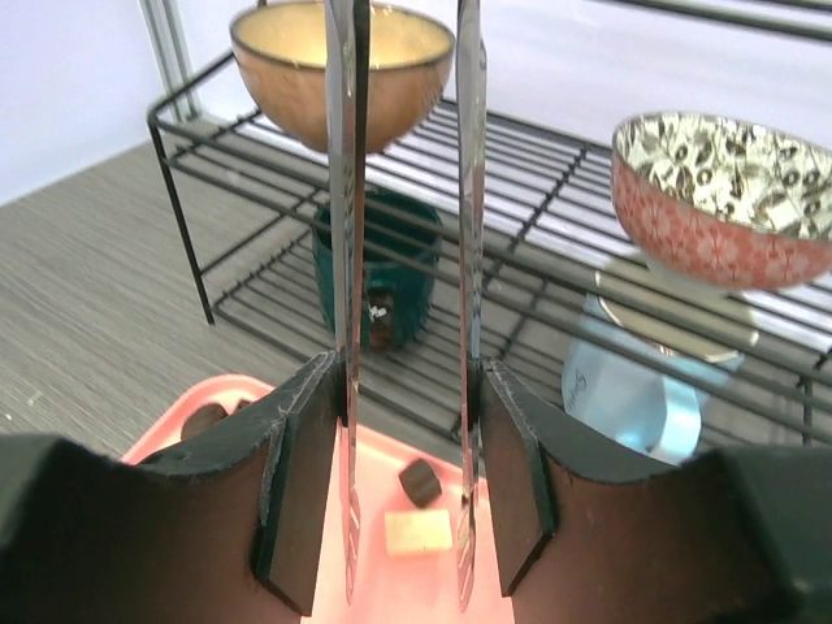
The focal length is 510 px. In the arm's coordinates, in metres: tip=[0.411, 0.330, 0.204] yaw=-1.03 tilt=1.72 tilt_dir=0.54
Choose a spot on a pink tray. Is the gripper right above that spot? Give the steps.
Pink tray: at (414, 588)
Spot straight below the gripper: (393, 599)
Error right in the picture ≈ 0.011 m
Error up in the picture ≈ 0.005 m
Picture right, in the arm's axes = (cos(yaw), sin(yaw)) = (cos(-1.03), sin(-1.03)) = (0.515, -0.857)
Picture up, in the arm's axes = (-sin(yaw), cos(yaw)) = (0.857, 0.515)
Move = error right · picture right + error up · picture up = 0.011 · (0.515, -0.857) + 0.005 · (0.857, 0.515) = (0.010, -0.007) m
New position = tip + move = (0.411, 0.330) + (0.010, -0.007) = (0.421, 0.323) m
Distance to move = √(0.010² + (-0.007)²) = 0.012 m
Lined up (within 0.02 m)? 0.012 < 0.02, so yes
